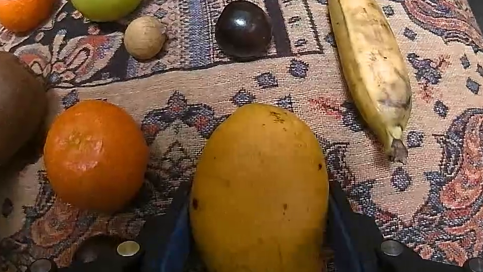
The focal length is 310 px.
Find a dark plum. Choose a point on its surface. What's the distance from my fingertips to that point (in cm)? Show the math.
Where the fingertips would meet: at (260, 192), depth ≈ 12.9 cm
Dark plum: at (243, 29), depth ≈ 14.3 cm
Forward = object depth − fingertip depth = 14.3 − 12.9 = 1.4 cm
Right of the fingertips ≈ -0.8 cm
Down from the fingertips ≈ -7.3 cm
Distance = √(forward² + right² + down²) = √(1.4² + (-0.8)² + (-7.3)²) = 7.5 cm
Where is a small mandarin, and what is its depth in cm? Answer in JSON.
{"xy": [23, 6], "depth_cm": 15.2}
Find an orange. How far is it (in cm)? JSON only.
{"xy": [95, 154], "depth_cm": 10.0}
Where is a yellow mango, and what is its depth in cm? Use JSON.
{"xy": [260, 204], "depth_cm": 9.1}
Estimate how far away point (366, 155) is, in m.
0.13
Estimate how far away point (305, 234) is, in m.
0.09
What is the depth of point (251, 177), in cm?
9.4
